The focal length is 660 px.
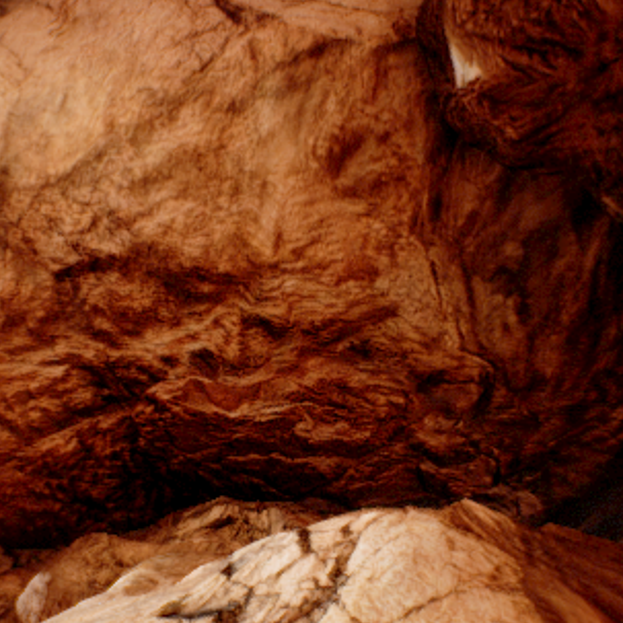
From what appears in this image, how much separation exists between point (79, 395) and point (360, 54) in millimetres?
11280

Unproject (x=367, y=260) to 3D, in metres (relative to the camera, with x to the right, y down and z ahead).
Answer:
(1.23, -1.13, 15.44)

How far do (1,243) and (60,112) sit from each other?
10.8 ft

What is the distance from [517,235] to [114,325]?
9903 mm

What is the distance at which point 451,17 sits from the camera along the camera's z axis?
48.9 ft

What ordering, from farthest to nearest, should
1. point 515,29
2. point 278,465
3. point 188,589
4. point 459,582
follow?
point 278,465 → point 515,29 → point 188,589 → point 459,582

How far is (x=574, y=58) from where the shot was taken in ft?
47.3

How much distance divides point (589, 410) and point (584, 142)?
6.60 metres

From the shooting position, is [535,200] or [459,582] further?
[535,200]

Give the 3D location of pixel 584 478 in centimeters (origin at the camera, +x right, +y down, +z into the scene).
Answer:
(769, 478, 1879)

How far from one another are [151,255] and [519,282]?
28.1 ft

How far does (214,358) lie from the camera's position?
53.1ft

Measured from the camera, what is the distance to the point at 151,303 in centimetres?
1539

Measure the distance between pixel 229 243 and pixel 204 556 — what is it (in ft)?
22.3

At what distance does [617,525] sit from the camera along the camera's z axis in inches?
871

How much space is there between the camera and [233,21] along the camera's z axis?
16.8m

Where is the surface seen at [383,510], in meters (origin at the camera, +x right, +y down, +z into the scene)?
(0.87, 2.47, 7.98)

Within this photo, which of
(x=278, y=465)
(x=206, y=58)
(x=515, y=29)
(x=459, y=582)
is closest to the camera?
(x=459, y=582)

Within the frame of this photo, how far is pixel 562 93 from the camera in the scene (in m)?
15.0

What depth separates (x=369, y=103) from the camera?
51.3 feet

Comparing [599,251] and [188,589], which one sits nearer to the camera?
[188,589]

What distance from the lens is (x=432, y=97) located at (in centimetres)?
1656

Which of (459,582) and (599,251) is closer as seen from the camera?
(459,582)
